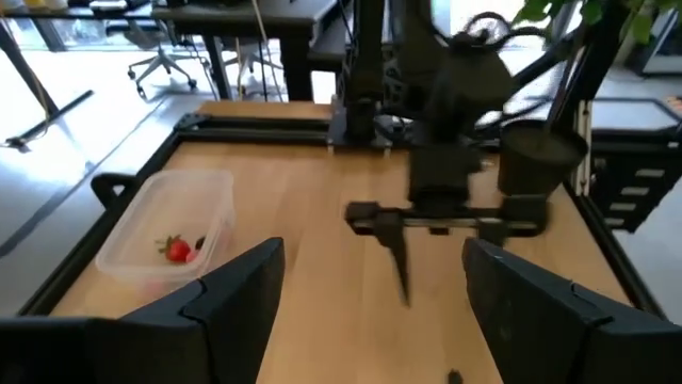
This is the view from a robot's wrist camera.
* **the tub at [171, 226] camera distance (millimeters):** 501
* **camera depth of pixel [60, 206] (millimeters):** 1763
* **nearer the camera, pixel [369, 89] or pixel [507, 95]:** pixel [507, 95]
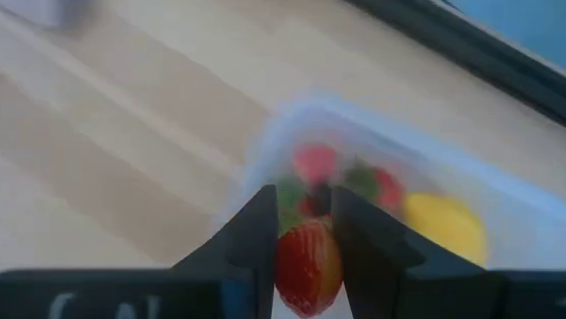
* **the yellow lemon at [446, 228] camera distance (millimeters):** 199
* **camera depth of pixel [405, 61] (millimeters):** 243
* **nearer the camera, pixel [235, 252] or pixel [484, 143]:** pixel [235, 252]
